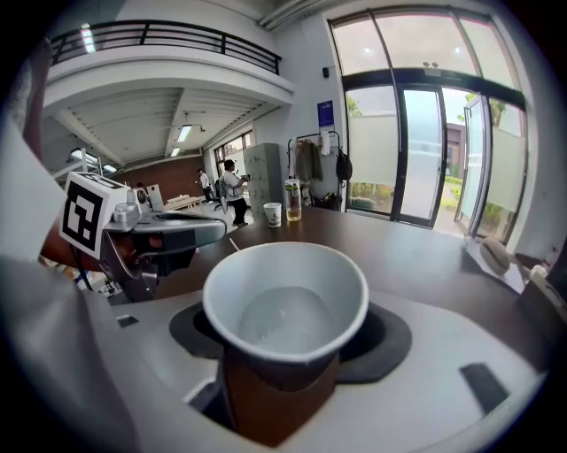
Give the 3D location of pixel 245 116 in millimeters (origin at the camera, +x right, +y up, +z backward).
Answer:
(-1134, 2991, -3142)

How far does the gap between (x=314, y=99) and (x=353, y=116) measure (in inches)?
32.05

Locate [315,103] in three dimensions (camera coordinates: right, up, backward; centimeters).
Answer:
(56.7, 222.8, -199.3)

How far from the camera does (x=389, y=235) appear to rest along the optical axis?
0.40 m

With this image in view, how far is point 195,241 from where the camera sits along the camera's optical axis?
0.439ft

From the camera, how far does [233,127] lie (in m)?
3.66

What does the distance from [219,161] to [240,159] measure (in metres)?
1.73

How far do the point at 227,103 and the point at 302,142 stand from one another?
6.855 ft

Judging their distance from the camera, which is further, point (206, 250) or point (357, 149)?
point (357, 149)

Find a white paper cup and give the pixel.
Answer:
(285, 310)

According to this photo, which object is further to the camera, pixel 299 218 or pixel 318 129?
pixel 318 129

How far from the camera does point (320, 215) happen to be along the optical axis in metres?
0.63

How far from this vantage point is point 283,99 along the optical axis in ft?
6.93

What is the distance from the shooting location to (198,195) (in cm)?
595.4

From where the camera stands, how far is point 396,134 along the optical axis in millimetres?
1607

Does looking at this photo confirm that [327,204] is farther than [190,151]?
No

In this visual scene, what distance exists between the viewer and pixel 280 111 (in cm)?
252.6

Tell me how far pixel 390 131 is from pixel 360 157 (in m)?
0.72
